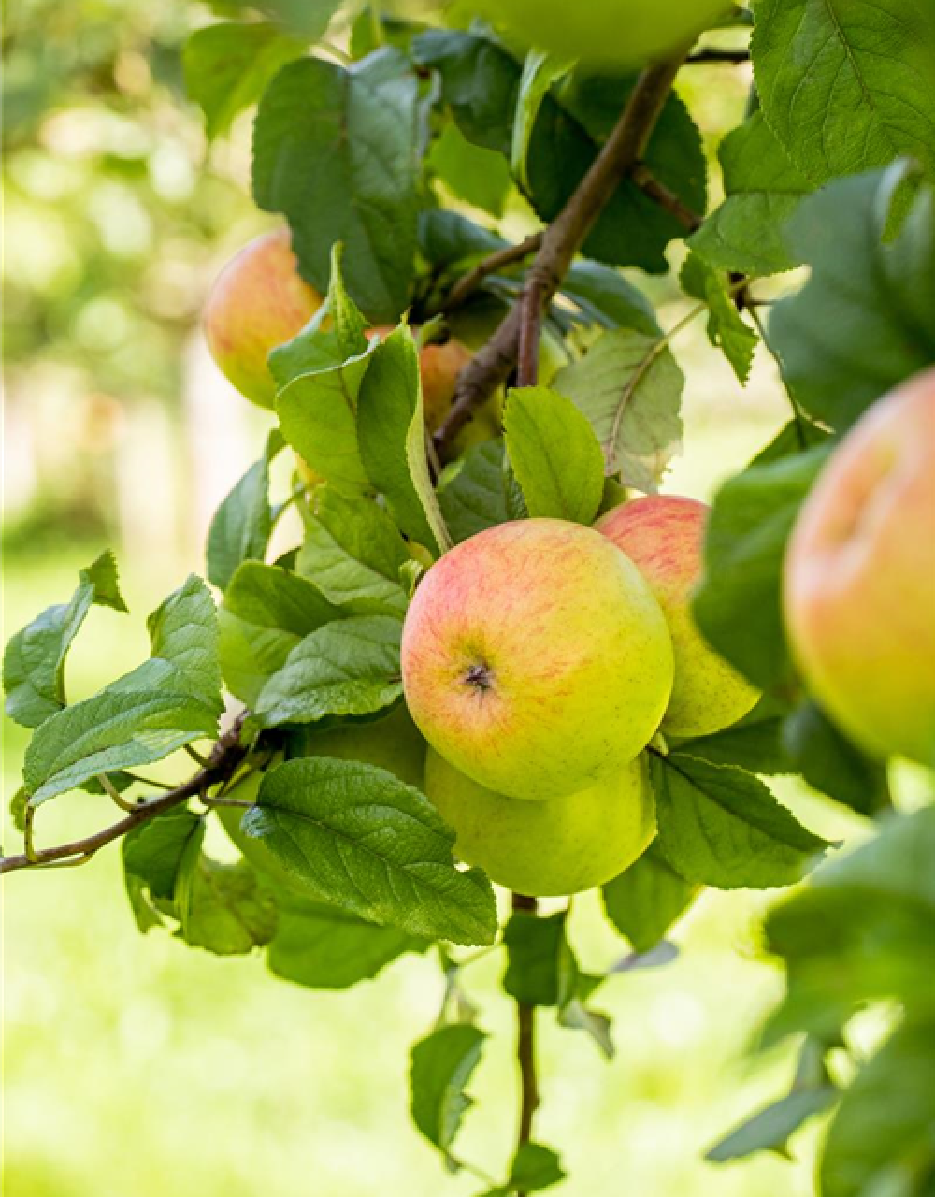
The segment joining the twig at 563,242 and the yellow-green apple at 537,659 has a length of 193 mm.
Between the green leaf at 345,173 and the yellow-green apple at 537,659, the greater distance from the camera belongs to the green leaf.
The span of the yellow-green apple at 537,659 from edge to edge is 67 mm.
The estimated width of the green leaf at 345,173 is 55 mm.
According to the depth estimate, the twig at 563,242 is 667 mm from the camera.
